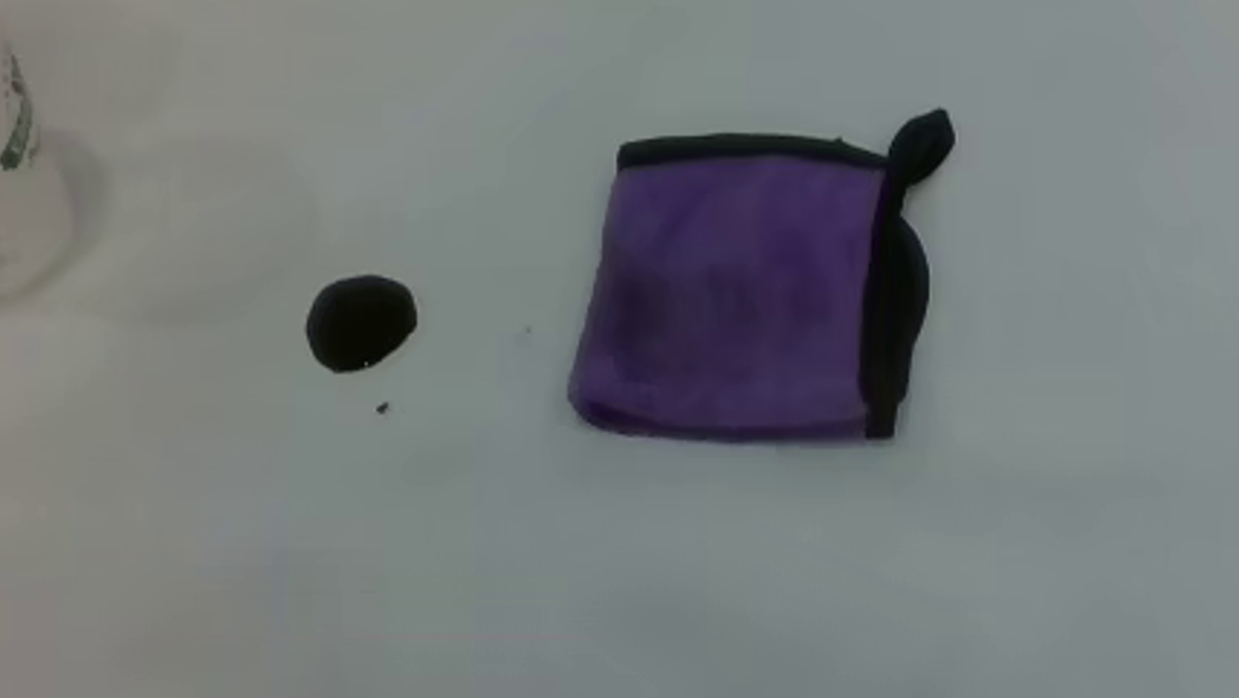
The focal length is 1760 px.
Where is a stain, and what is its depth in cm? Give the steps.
Position in the image: (363, 314)
Edge pixels: (308, 322), (415, 322)
Span in the image = 415 - 308 = 107 px
Physical span ≈ 3.8 cm
Depth = focal length * physical span / span in the image = 1760 * 3.8 / 107 = 62.5 cm
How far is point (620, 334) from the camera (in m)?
0.59
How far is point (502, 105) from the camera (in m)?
0.66
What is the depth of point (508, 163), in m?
0.65
